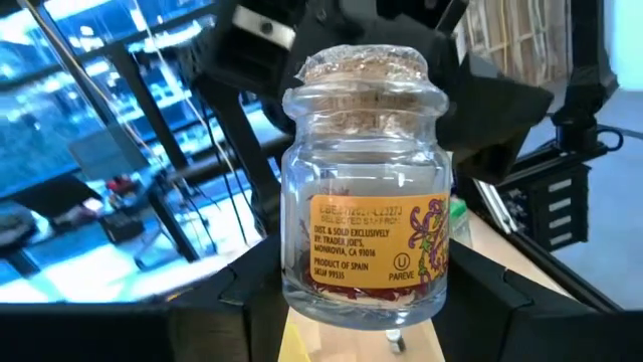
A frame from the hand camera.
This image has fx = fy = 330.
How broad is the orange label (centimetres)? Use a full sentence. To grasp the orange label, the gripper must open about 1.8 cm.
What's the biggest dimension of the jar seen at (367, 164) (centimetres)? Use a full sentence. The longest measurement of the jar seen at (367, 164) is around 5.9 cm.
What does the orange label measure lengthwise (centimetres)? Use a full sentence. From one end to the other, the orange label is roughly 3.2 cm.
